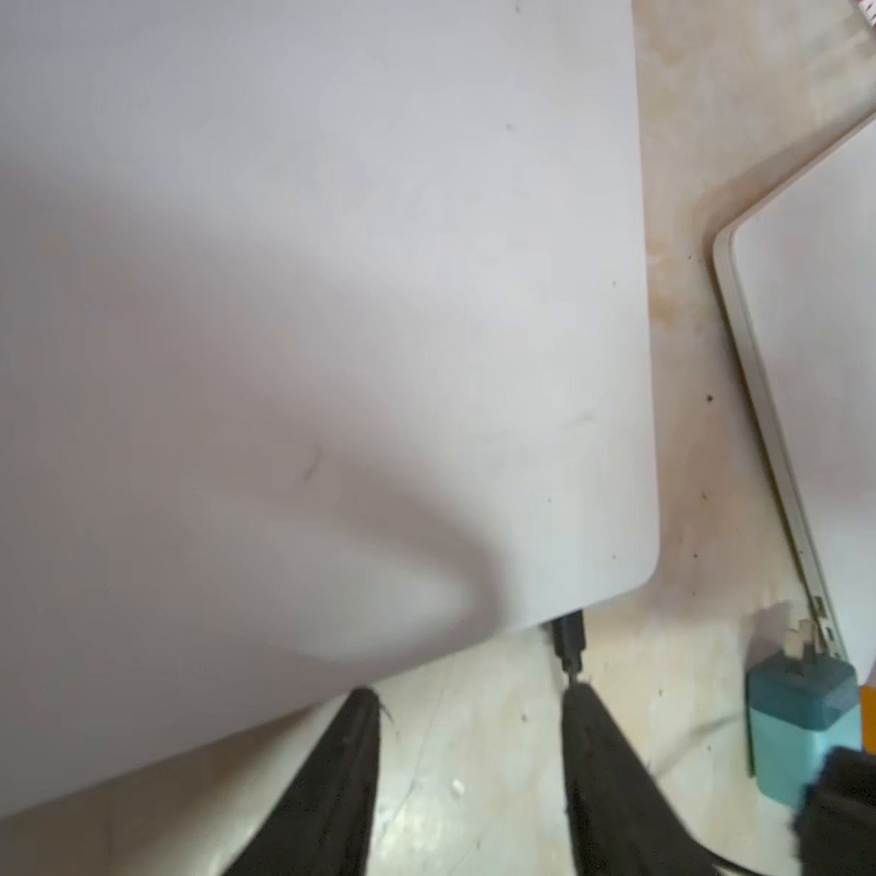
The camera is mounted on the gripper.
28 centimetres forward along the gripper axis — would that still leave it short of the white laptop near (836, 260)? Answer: No.
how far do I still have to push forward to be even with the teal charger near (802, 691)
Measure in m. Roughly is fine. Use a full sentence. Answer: The forward distance from the fingertips along the gripper's axis to the teal charger near (802, 691) is 0.06 metres.
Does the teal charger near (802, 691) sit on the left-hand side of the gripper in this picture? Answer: No.
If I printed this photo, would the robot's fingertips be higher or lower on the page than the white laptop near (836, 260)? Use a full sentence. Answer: In the photo, the robot's fingertips appear lower than the white laptop near (836, 260).
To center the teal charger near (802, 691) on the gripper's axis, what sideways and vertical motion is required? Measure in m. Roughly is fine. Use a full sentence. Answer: In the tool frame, pointing the fingers straight at the teal charger near (802, 691) calls for a shift of 0.12 metres to the right and 0.07 metres down.
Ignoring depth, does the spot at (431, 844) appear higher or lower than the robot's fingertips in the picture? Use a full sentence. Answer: The spot at (431, 844) is lower in the picture.
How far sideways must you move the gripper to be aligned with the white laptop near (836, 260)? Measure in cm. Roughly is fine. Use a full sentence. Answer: In the left-right direction, the white laptop near (836, 260) is displaced from the claw by 17 centimetres to the right.
